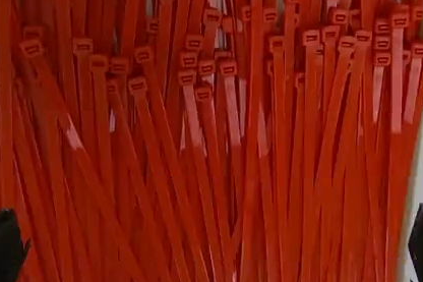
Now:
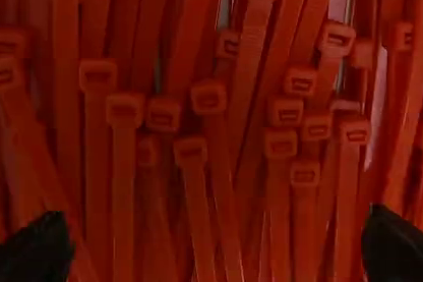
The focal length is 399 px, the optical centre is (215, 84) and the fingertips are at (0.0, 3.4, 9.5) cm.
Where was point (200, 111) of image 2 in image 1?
[140, 61]
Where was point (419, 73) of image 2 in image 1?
[256, 33]
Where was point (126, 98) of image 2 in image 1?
[99, 56]
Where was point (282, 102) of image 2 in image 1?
[185, 53]
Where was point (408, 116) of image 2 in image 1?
[254, 57]
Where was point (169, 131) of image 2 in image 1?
[123, 73]
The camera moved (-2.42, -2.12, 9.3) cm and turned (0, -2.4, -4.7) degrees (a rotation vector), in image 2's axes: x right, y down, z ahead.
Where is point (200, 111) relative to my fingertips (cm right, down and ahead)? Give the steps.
Same point in image 1: (140, 61)
Lens distortion: small
Corrected for the turn = (140, 61) rotated by (0, 2.4, 4.7) degrees = (159, 56)
Disparity in y = 56 − 111 = -55 px
Pixels from centre = 56 − 84 = -28 px
Depth = (focal length × move down − pixels from centre × move ahead) ÷ disparity = (399 × (-2.12) − (-28) × 9.3) ÷ (-55) = (-845.88 − (-260.4)) ÷ (-55) = -585.48 ÷ (-55) = 10.6 cm
Right of the camera = (x − centre x) × depth ÷ focal length = (200 − 215) × 10.6 ÷ 399 = -0.4 cm
Down from the camera = (y − centre y) × depth ÷ focal length = (111 − 84) × 10.6 ÷ 399 = 0.7 cm
Offset = (right, down, depth) − fingertips = (-0.4, 0.7, 10.6) − (0.0, 3.4, 9.5) = (-0.4, -2.7, 1.1) cm
Is that point where the fingertips would close? no
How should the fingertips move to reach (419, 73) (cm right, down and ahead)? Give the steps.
Same point in image 1: (256, 33)
Lens distortion: small
Corrected for the turn = (256, 33) rotated by (0, 2.4, 4.7) degrees = (277, 37)
Disparity in x = 277 − 419 = -142 px
Pixels from centre = 277 − 215 = 62 px
Depth = (focal length × move right − pixels from centre × move ahead) ÷ disparity = (399 × (-2.42) − 62 × 9.3) ÷ (-142) = (-965.58 − 576.6) ÷ (-142) = -1542.18 ÷ (-142) = 10.9 cm
Right of the camera = (x − centre x) × depth ÷ focal length = (419 − 215) × 10.9 ÷ 399 = 5.6 cm
Down from the camera = (y − centre y) × depth ÷ focal length = (73 − 84) × 10.9 ÷ 399 = -0.3 cm
Offset = (right, down, depth) − fingertips = (5.6, -0.3, 10.9) − (0.0, 3.4, 9.5) = (5.6, -3.7, 1.4) cm
Is that point where the fingertips would close? no
